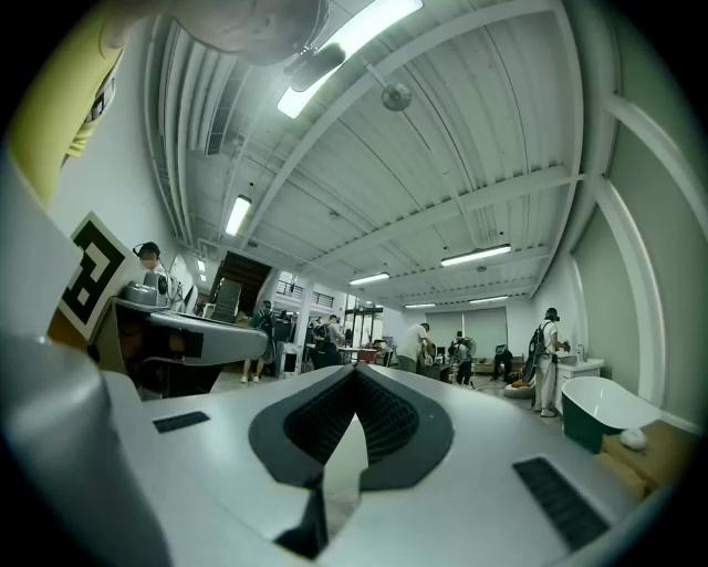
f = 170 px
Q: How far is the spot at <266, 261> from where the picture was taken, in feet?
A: As far as I can tell, the spot at <266, 261> is 12.7 feet from the camera.
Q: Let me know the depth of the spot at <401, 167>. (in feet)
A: The distance from the camera to the spot at <401, 167> is 5.3 feet.
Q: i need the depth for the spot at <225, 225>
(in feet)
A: The spot at <225, 225> has a depth from the camera of 9.0 feet.
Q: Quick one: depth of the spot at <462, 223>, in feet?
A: Measured from the camera, the spot at <462, 223> is 7.3 feet away.
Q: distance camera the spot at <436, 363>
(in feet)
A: The z-distance from the camera to the spot at <436, 363> is 8.8 feet.
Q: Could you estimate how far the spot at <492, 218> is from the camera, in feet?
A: The camera is separated from the spot at <492, 218> by 6.6 feet.
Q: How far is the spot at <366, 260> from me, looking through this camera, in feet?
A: Seen from the camera, the spot at <366, 260> lies at a depth of 12.8 feet.
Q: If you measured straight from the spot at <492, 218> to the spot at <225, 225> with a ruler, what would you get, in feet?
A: The spot at <492, 218> and the spot at <225, 225> are 15.5 feet apart.
